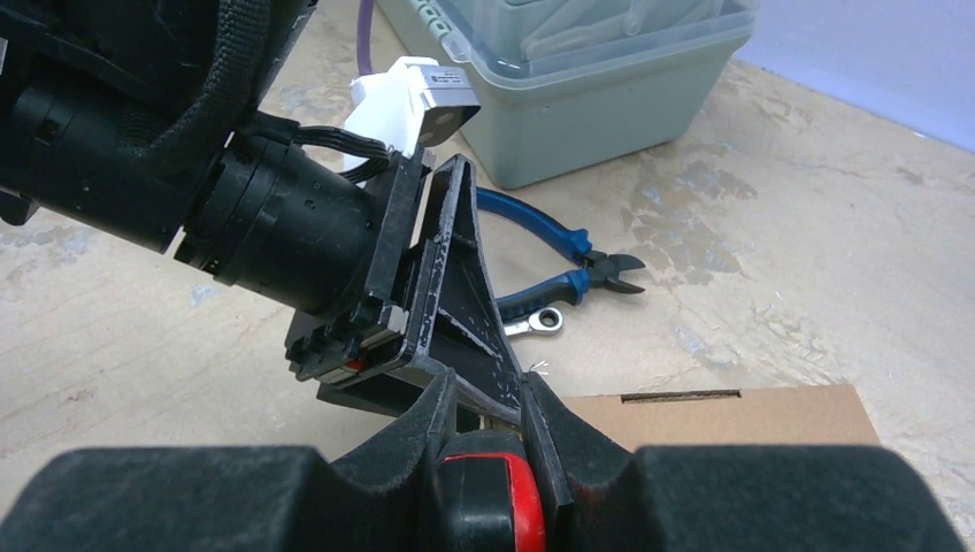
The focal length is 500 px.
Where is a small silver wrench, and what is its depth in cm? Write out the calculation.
Pixel: (543, 324)
Edges: (511, 322), (562, 321)
Size in the image = √((562 − 511)² + (322 − 321)²) = 51 px
Actual size ≈ 3.3 cm
Depth = focal length × actual size ÷ size in the image = 500 × 3.3 ÷ 51 = 32.4 cm
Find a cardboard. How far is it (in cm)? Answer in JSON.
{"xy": [790, 414], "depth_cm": 23.4}
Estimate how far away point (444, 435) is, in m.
0.108
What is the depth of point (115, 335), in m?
0.314
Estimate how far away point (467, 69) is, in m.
0.316
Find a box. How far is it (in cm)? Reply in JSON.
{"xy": [590, 91], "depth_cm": 32.6}
